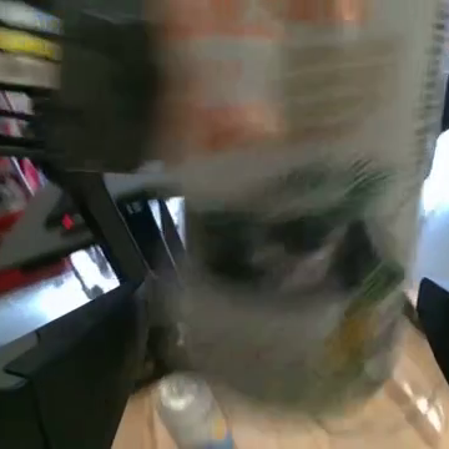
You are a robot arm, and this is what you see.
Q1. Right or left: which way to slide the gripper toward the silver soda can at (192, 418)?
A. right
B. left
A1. B.

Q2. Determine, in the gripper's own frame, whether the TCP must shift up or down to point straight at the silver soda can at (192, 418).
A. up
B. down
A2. B.

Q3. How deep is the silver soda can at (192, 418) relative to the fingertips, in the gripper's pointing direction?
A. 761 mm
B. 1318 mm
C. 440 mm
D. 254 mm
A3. D.

